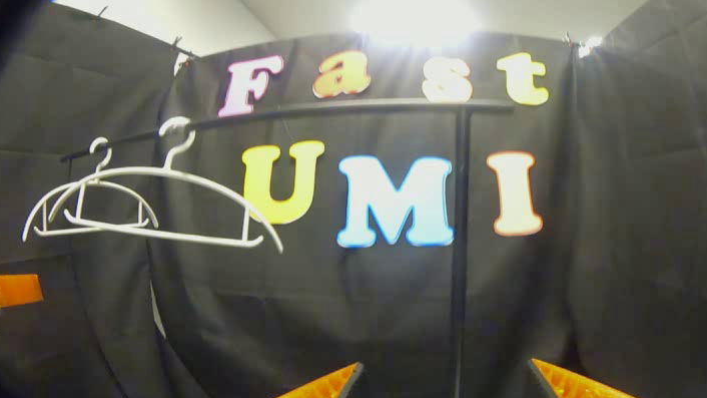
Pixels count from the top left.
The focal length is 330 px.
Point <538, 345> appears at a camera distance of 88 cm.
Of the two, point <444, 10> and point <435, 151>, the farther is point <444, 10>.
Point <271, 58> lies at a distance from point <444, 10> of about 182 cm.
Given point <598, 91> and point <271, 58>, the farther one from the lens is point <271, 58>.
